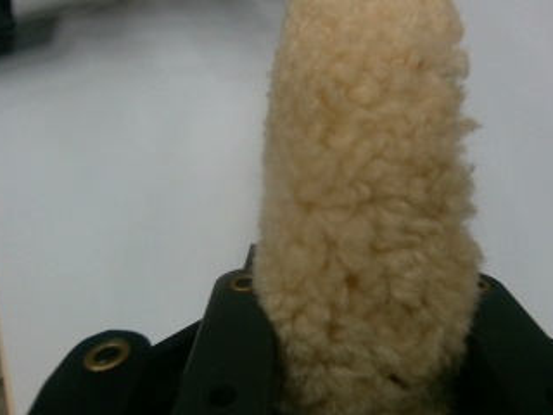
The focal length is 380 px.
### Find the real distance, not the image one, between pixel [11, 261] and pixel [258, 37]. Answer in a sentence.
The estimated distance from pixel [258, 37] to pixel [11, 261] is 20.4 centimetres.

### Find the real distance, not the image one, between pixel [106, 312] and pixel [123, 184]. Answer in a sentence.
The estimated distance from pixel [123, 184] to pixel [106, 312] is 6.9 centimetres.

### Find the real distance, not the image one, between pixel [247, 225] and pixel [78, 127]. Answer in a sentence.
The estimated distance from pixel [78, 127] to pixel [247, 225] is 12.2 centimetres.

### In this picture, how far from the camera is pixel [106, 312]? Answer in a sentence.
As far as I can tell, pixel [106, 312] is 17.1 centimetres from the camera.

